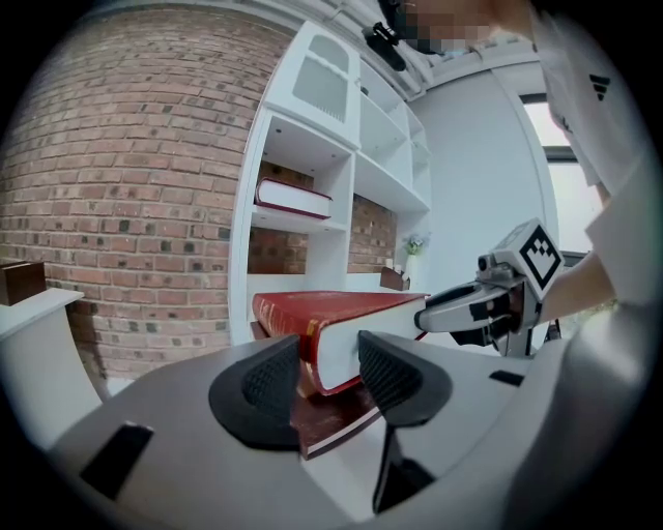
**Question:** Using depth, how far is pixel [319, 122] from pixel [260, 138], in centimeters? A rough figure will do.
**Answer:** Roughly 17 centimeters in a straight line.

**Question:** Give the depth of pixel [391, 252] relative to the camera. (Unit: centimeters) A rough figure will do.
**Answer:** The depth is 112 centimeters.

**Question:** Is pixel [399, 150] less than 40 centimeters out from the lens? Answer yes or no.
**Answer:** no

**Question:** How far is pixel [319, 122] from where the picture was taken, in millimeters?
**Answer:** Roughly 330 millimeters.

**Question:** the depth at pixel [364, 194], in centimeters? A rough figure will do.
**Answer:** Maybe 78 centimeters.

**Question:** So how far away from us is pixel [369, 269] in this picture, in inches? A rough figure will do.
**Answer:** 39 inches.

